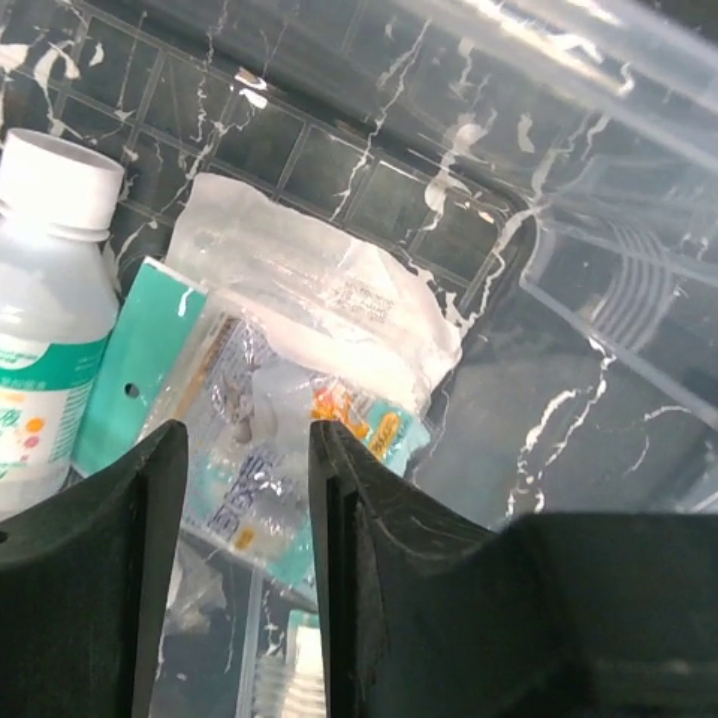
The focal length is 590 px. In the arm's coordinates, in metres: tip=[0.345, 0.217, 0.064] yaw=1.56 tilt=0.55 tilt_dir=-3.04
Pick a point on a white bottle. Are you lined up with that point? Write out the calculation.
White bottle: pixel (27, 307)
Where the gripper would land: (253, 404)
Gap right in the image ≈ -0.053 m
Gap up in the image ≈ 0.030 m
Image right, in the arm's axes = (cos(yaw), sin(yaw)) = (cos(1.56), sin(1.56)) = (0.011, 1.000)
Image up, in the arm's axes = (-sin(yaw), cos(yaw)) = (-1.000, 0.011)
Move = gap right · image right + gap up · image up = -0.053 · (0.011, 1.000) + 0.030 · (-1.000, 0.011) = (-0.031, -0.053) m
Target = tip + move = (0.345, 0.217) + (-0.031, -0.053) = (0.314, 0.164) m
Distance to move = √((-0.031)² + (-0.053)²) = 0.061 m
Lined up (within 0.02 m)? 0.061 ≥ 0.02, so no
